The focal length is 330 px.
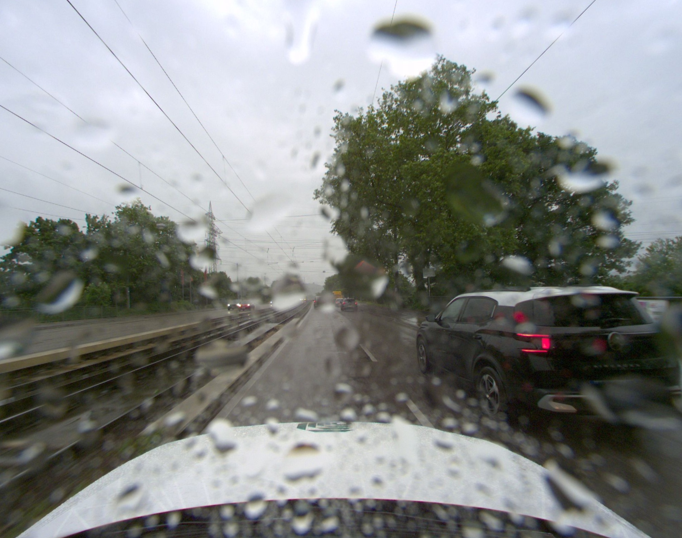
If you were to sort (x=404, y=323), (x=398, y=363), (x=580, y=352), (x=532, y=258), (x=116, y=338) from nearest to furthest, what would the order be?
(x=580, y=352), (x=398, y=363), (x=116, y=338), (x=404, y=323), (x=532, y=258)

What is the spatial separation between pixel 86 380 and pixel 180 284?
2435 inches

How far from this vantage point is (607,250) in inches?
1278

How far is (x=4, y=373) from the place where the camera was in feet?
22.4

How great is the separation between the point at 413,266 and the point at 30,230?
129 ft

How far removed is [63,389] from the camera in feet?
18.8

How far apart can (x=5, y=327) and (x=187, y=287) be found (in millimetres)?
42972

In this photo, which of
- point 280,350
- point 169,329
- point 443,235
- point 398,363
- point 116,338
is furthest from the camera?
point 443,235

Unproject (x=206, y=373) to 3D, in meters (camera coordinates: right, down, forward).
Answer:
(-2.93, 2.25, 6.92)

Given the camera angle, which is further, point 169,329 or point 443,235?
point 443,235

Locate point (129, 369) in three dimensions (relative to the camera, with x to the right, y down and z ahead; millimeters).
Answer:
(-5185, 2431, 7699)

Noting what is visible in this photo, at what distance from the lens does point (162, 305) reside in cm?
4404

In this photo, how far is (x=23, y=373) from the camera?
725 centimetres

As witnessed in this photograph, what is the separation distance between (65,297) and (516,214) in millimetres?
44878

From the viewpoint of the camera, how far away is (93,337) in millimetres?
14780

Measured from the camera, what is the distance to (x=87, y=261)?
34.5 m

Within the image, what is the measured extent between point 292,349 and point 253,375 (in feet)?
11.4

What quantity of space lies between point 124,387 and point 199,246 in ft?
147

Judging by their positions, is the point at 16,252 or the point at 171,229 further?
the point at 171,229

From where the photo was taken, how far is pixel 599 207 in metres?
32.1

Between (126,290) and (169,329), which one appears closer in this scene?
(169,329)

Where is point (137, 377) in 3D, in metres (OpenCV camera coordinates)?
(-4.40, 2.31, 6.79)

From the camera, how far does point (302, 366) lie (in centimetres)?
726
